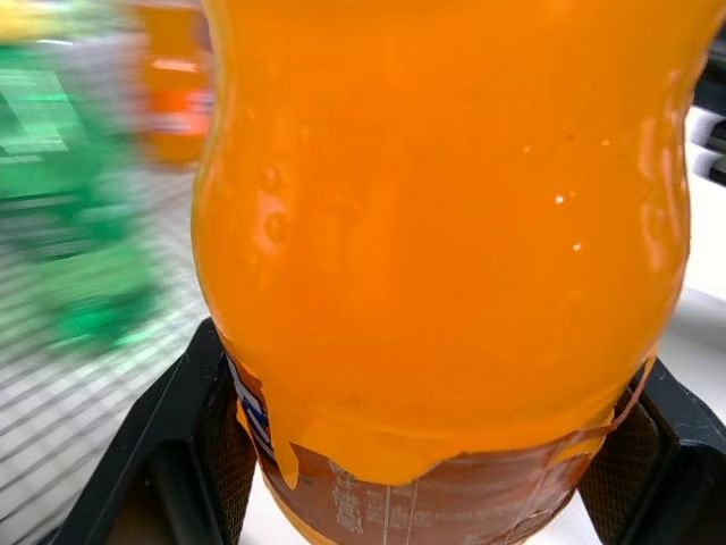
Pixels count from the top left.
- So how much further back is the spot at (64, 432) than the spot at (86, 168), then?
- Estimated 2.7 centimetres.
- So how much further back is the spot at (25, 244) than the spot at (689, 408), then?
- Estimated 11.1 centimetres.
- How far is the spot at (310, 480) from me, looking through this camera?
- Its depth is about 6.2 centimetres.
